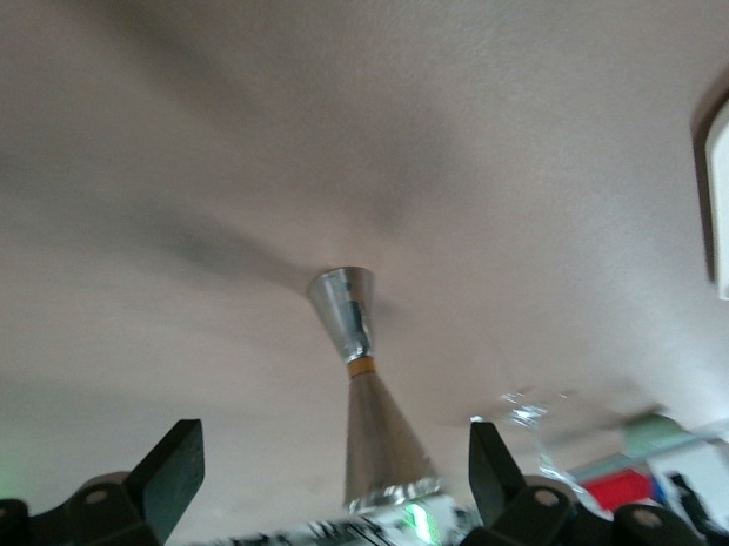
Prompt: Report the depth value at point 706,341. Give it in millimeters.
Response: 577mm.

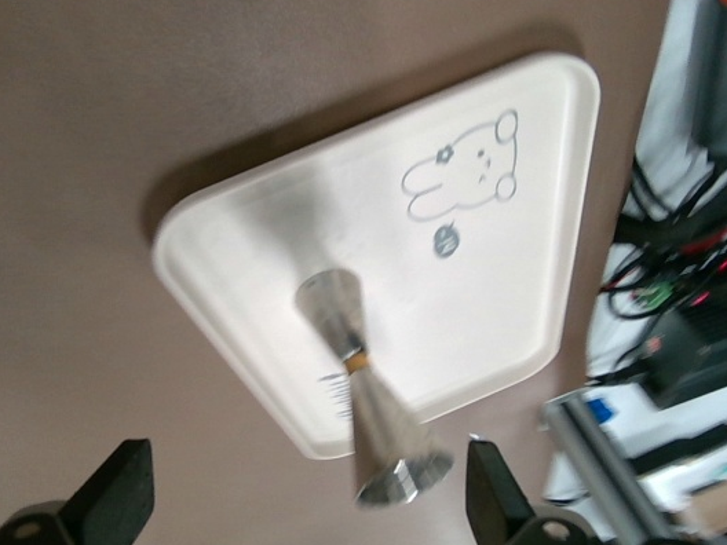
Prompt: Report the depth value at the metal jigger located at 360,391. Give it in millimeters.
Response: 258mm.

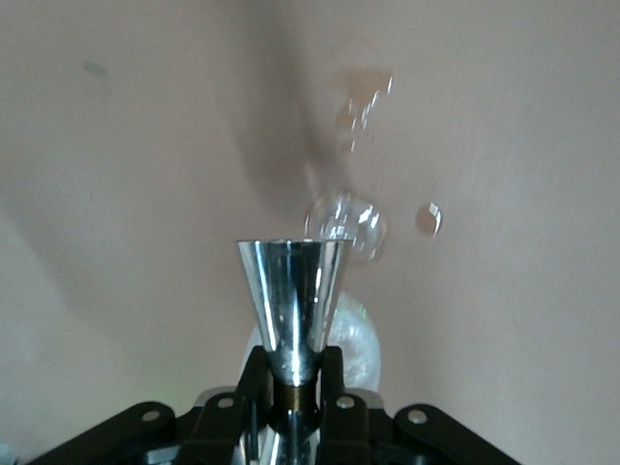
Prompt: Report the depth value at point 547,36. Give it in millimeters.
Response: 251mm.

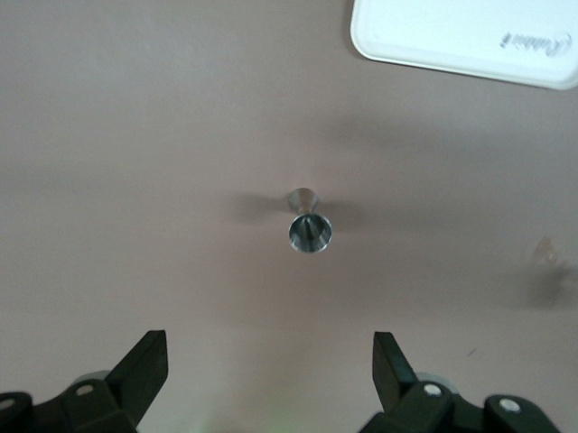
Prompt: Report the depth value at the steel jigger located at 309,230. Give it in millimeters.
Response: 386mm.

